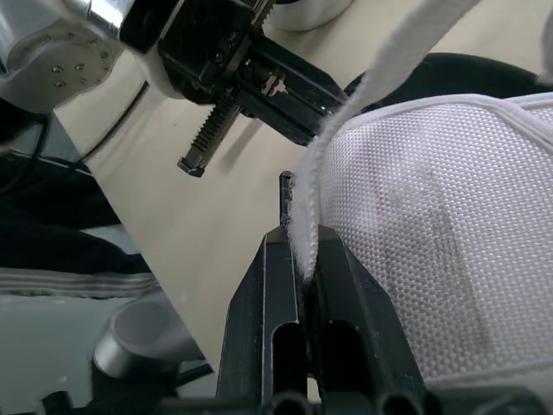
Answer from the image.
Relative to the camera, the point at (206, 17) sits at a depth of 128 mm.
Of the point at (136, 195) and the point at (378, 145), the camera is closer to the point at (378, 145).
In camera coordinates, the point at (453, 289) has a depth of 82 mm.
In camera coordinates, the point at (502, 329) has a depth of 76 mm.
